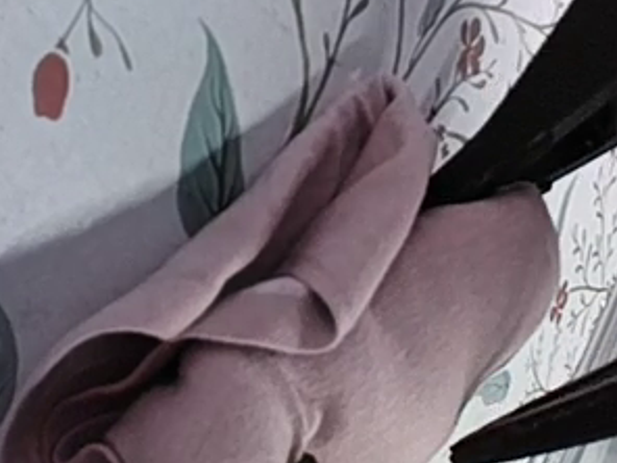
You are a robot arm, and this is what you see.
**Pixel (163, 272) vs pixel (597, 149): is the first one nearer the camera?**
Yes.

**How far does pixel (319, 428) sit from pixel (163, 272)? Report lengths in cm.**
Approximately 3.1 cm.

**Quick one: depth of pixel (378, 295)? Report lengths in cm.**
Roughly 10.8 cm.

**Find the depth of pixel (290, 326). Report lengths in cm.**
I'd say 9.5 cm.

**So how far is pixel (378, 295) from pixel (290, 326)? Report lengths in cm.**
roughly 1.8 cm

